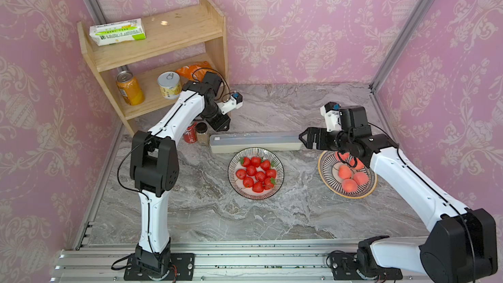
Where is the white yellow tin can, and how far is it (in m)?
(169, 82), 0.864 m
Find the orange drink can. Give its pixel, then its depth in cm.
(129, 87), 80.1 cm
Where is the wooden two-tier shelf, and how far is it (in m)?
(145, 65), 1.170 m
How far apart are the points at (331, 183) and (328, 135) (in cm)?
25.7
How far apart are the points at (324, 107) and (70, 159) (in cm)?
83.8
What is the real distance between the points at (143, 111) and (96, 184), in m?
0.37
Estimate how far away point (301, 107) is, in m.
1.15
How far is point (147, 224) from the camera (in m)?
0.61
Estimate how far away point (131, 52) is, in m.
0.72
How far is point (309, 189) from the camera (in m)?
0.91
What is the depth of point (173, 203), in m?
0.88
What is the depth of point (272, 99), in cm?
118.4
